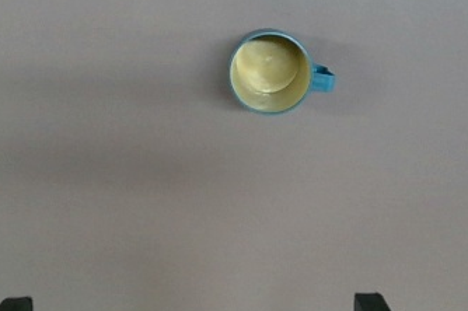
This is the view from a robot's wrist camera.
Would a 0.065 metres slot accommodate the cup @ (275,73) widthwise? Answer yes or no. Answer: No
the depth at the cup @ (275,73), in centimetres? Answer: 62.0
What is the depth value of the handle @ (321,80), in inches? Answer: 23.5
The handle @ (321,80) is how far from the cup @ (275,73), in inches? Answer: 2.2
